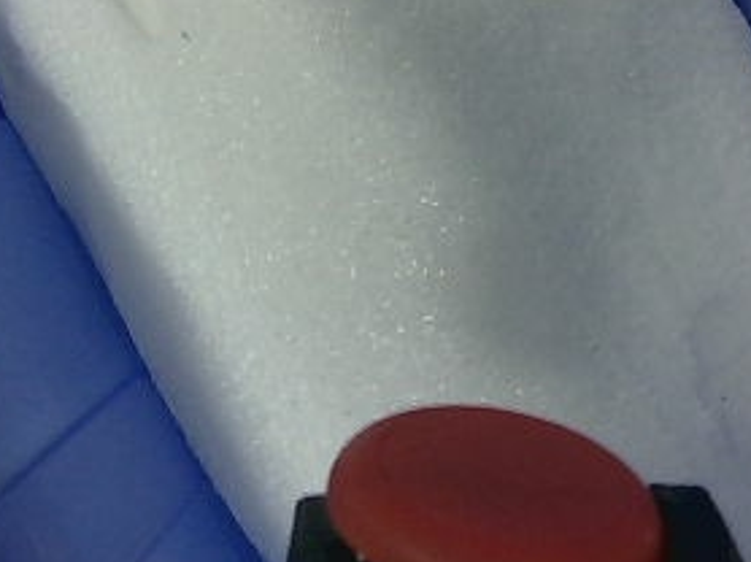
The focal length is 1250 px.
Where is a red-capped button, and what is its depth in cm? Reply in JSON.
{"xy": [498, 509], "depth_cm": 14.4}
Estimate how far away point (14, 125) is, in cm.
31.4
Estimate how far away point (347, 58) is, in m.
0.304
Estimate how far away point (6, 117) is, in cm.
31.5
